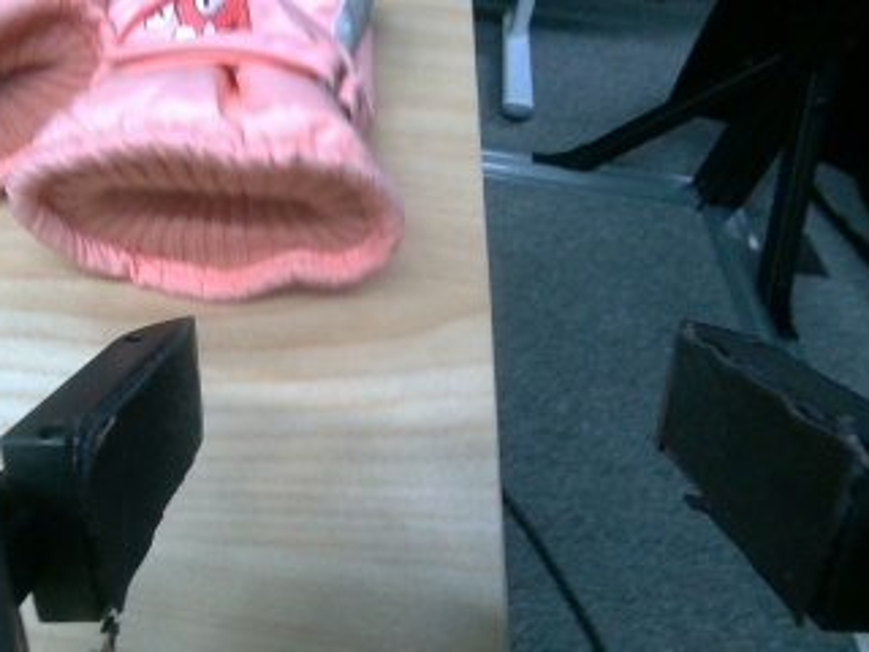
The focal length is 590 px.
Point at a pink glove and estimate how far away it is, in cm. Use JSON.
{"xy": [202, 183], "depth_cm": 14.5}
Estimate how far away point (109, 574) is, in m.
0.066
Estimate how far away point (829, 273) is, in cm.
109.8
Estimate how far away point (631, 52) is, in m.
1.588
